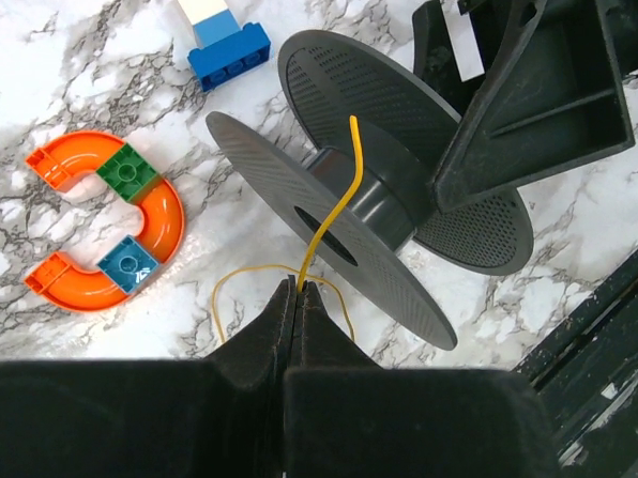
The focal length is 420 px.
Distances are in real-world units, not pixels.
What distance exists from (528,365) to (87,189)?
16.71 inches

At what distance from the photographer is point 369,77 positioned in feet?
0.680

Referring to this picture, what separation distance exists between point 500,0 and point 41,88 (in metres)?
0.335

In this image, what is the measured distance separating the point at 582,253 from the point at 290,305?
39.8 cm

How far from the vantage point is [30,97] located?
328 millimetres

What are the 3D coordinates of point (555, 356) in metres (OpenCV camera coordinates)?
(0.231, 0.115, 0.407)

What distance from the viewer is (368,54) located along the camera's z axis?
19.4 cm

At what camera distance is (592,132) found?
172 mm

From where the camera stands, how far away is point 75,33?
33.4 cm

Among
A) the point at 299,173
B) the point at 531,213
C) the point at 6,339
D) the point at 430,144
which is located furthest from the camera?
the point at 531,213

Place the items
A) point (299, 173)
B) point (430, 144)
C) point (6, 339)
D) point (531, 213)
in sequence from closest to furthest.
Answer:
point (299, 173), point (430, 144), point (6, 339), point (531, 213)

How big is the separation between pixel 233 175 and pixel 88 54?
15.2cm

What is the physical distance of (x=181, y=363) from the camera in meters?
0.036

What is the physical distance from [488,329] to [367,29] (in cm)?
29.9

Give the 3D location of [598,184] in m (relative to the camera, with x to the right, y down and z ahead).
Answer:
(0.280, -0.055, 0.416)

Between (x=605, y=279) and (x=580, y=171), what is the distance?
0.364 feet

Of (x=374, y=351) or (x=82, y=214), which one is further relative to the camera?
(x=374, y=351)

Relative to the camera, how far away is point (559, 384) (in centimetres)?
40.6

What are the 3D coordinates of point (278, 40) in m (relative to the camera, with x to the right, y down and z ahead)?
(-0.035, -0.174, 0.363)

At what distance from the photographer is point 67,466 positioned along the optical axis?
1.16 inches

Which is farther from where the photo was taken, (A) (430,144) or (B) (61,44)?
(B) (61,44)

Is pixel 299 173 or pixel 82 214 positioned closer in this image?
pixel 299 173

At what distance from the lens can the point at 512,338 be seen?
397mm
